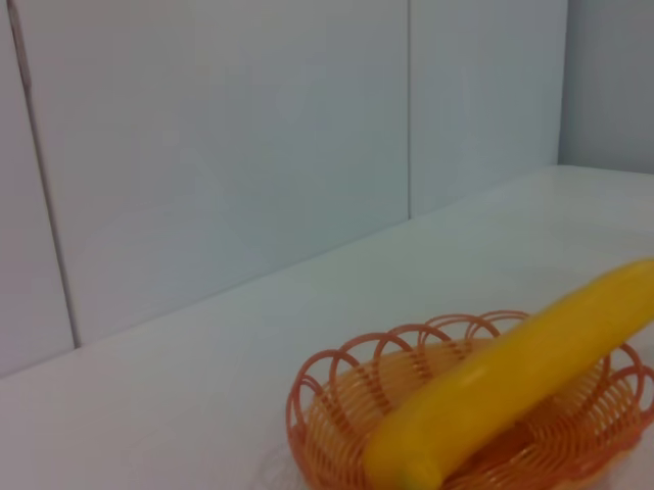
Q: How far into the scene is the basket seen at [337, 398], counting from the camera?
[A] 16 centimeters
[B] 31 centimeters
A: [B]
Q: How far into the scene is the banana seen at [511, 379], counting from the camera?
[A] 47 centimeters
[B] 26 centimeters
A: [B]
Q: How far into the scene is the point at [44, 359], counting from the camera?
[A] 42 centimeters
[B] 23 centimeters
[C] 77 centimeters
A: [A]
